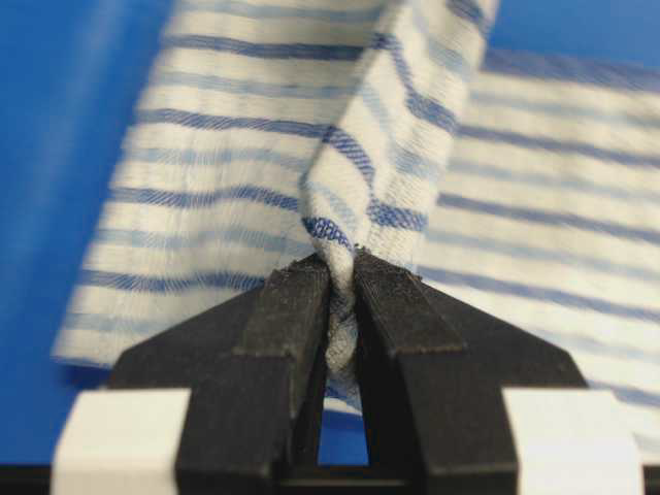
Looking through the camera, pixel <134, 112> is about 23.4 cm away.
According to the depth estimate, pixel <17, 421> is 20.2 cm from the camera.
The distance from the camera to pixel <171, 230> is 21.0 cm.
